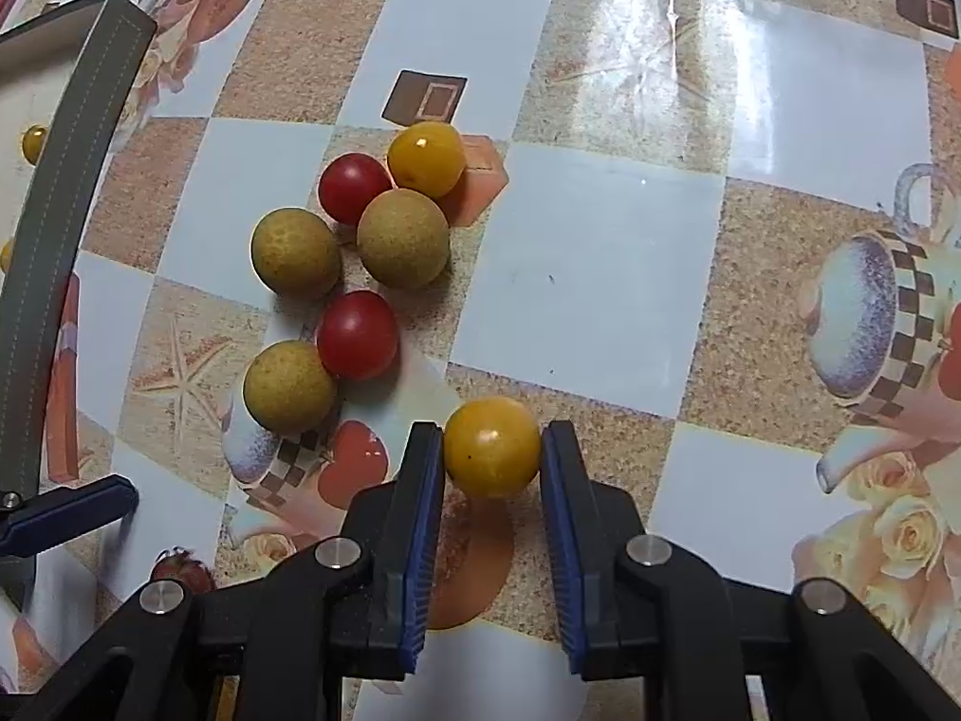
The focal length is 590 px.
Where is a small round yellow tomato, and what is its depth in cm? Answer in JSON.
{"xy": [489, 436], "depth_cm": 11.4}
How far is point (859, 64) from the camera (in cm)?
14.1
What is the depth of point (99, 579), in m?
0.182
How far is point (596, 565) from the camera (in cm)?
7.7
